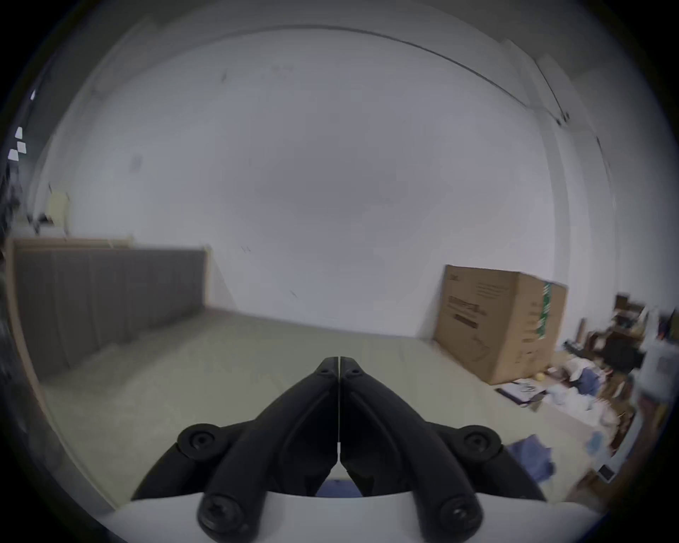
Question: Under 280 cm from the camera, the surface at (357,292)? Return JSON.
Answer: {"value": true}

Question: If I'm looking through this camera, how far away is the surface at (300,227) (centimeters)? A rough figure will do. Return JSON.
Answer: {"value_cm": 114}

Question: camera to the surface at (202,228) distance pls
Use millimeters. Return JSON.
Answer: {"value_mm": 1107}

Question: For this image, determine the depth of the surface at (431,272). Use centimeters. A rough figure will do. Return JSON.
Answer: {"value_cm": 120}

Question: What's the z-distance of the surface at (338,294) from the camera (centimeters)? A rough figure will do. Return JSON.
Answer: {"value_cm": 118}

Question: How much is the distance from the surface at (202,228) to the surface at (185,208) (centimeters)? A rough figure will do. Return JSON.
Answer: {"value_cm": 23}

